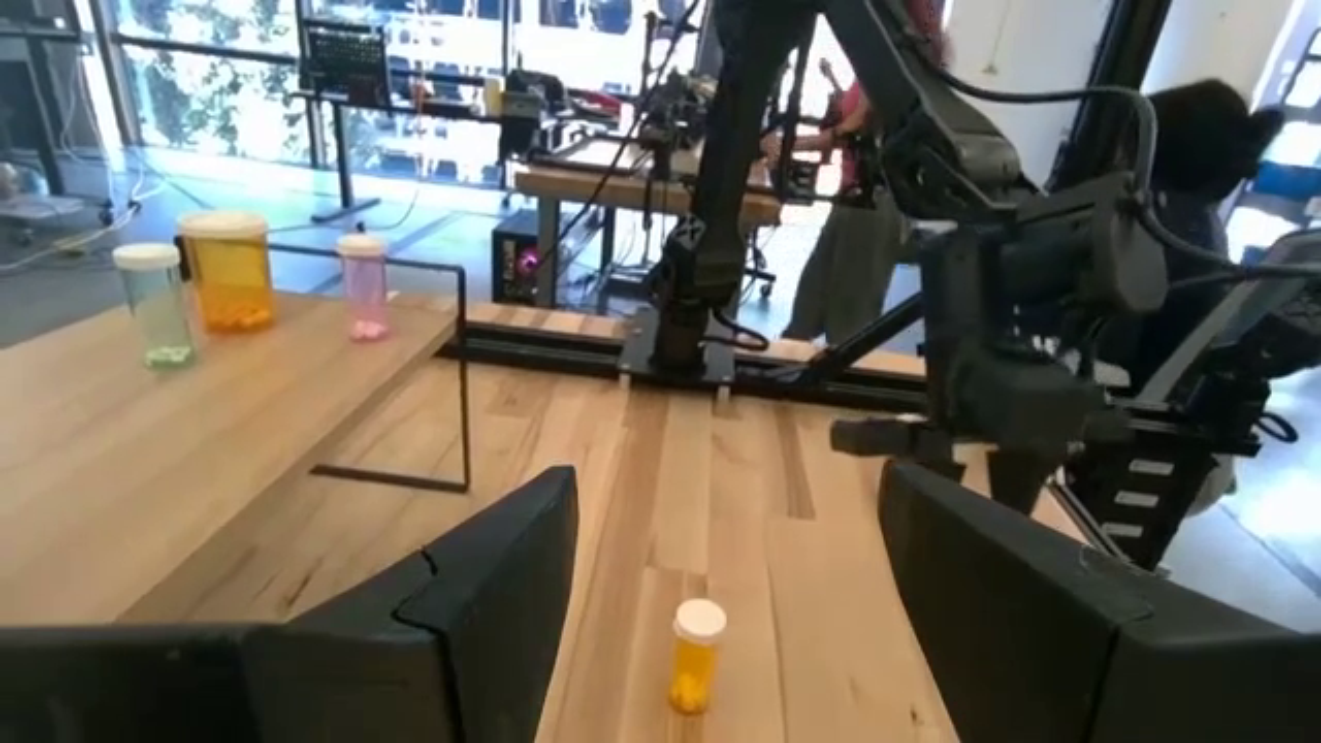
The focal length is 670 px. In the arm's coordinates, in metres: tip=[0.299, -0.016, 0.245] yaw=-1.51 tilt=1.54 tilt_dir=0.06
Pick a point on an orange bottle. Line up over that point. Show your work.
Orange bottle: at (700, 655)
Where the gripper would land: below the picture
Gap right in the picture ≈ 0.033 m
Gap up in the picture ≈ 0.175 m
Picture right, in the arm's axes = (cos(yaw), sin(yaw)) = (cos(-1.51), sin(-1.51)) = (0.061, -0.998)
Picture up, in the arm's axes = (-sin(yaw), cos(yaw)) = (0.998, 0.061)
Move = gap right * picture right + gap up * picture up = 0.033 * (0.061, -0.998) + 0.175 * (0.998, 0.061) = (0.177, -0.022) m
New position = tip + move = (0.299, -0.016) + (0.177, -0.022) = (0.476, -0.038) m
Length of the move = sqrt(0.177^2 + (-0.022)^2) = 0.178 m
Lined up before the move (within 0.02 m)? 0.178 >= 0.02, so no
